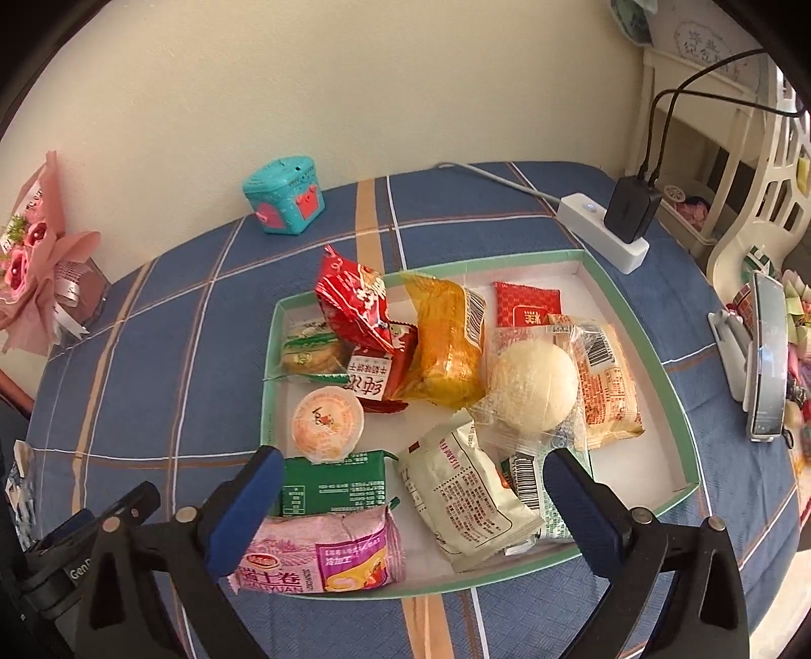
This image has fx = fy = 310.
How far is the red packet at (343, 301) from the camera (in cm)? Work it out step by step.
Real size ≈ 4.4 cm
Endpoints: (320, 305), (385, 295)
Size in pixels = √((385 − 320)² + (305 − 295)²) = 66 px
Distance from the camera = focal length × real size / size in pixels = 310 × 4.4 / 66 = 20.7 cm
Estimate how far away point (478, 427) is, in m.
0.184
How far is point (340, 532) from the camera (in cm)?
13.6
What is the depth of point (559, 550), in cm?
14.6
